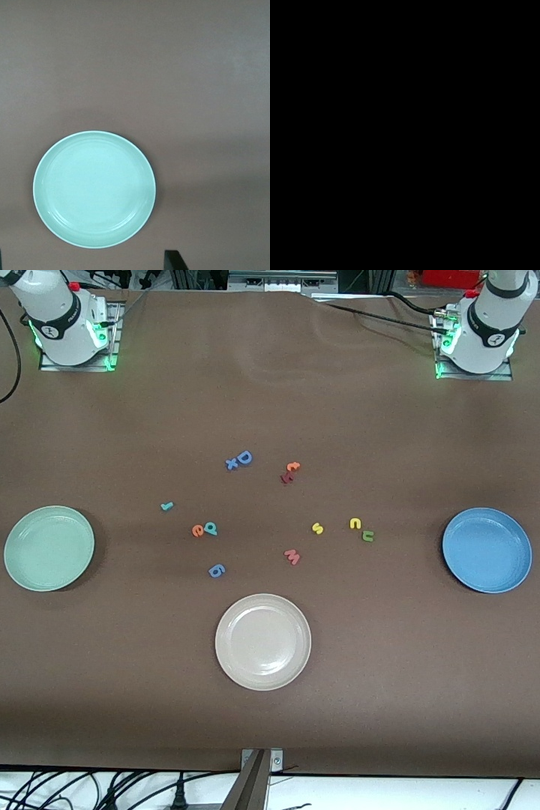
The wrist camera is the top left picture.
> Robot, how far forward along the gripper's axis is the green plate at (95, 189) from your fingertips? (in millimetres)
Along the gripper's pointing direction, the green plate at (95, 189) lies ahead of the fingertips by 304 mm.
